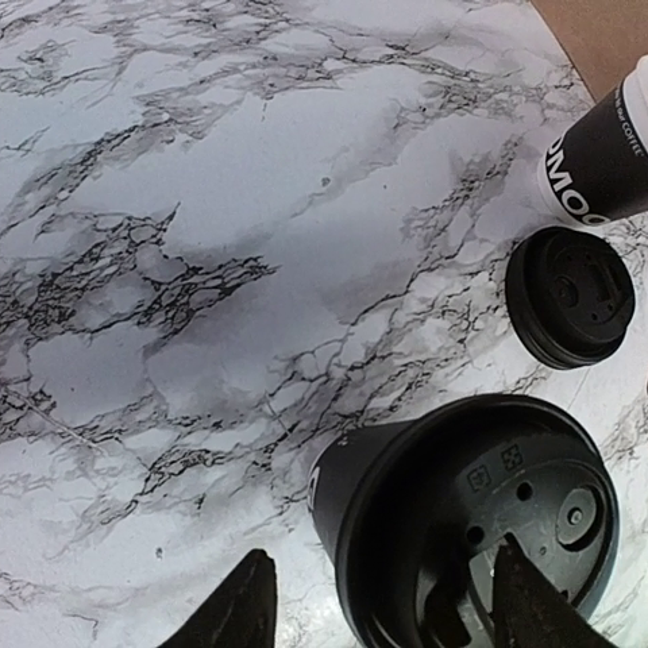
Q1. If this image were rotated 180 degrees, which side of the cup would the gripper be on, right or left?
A1. right

Q2. Ranked by vertical place in the image, with rank 1 nearest the top edge, which of the black lid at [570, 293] or the cup has the higher-numbered rank?
A2. the black lid

Q3. From the camera's view, which way would the black lid have to be slid to move it toward the gripper, right or left?
A3. left

Q4. Which of the black lid or the cup leaves more empty space between itself and the top of the image?
A4. the black lid

